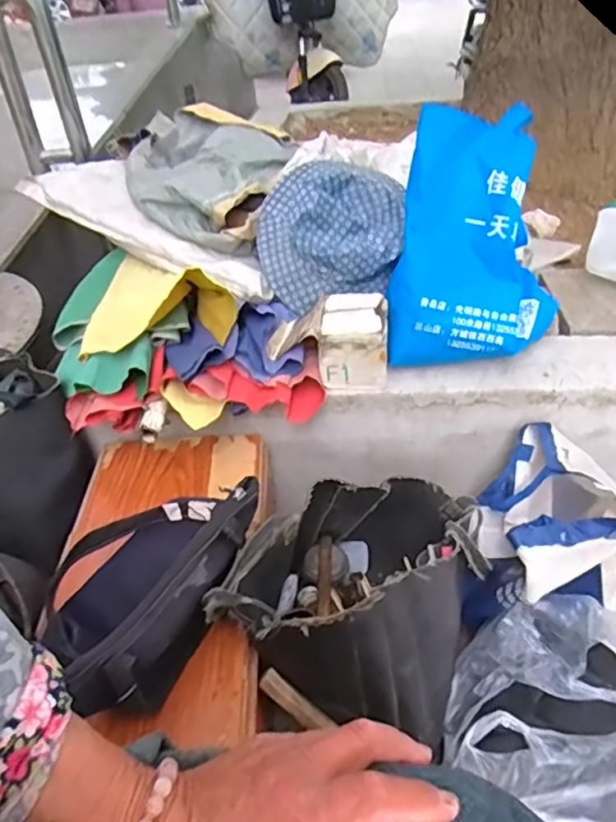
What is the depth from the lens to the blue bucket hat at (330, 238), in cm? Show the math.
Edges: (305, 163), (304, 314)
Physical span across the view ≈ 24.4 cm
Apparent span = √((305 - 304)² + (314 - 163)²) = 151 px
Focal length ≈ 610 px
Distance from the camera = focal length × physical span / apparent span = 610 × 24.4 / 151 = 98.6 cm
